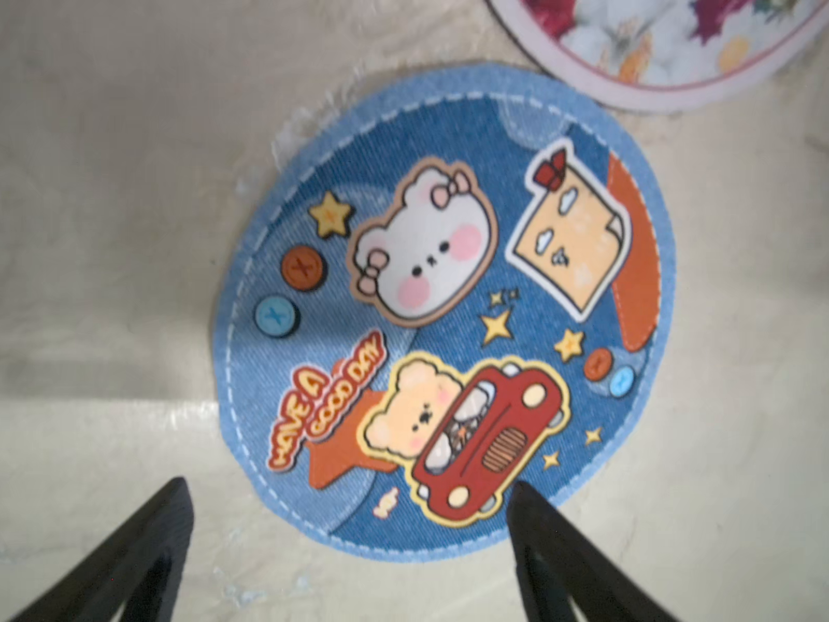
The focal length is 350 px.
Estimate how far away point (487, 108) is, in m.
0.106
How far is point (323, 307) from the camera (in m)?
0.115
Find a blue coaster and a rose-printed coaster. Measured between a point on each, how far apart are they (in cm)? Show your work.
Blue coaster: pixel (445, 314), depth ≈ 12.4 cm
Rose-printed coaster: pixel (649, 55), depth ≈ 11.0 cm
Gap across the image ≈ 9.9 cm
Depth gap = 12.4 − 11.0 = 1.4 cm
Total distance = √(gap across the image² + depth gap²) = √(9.9² + 1.4²) = 10.0 cm
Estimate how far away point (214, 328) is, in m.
0.110
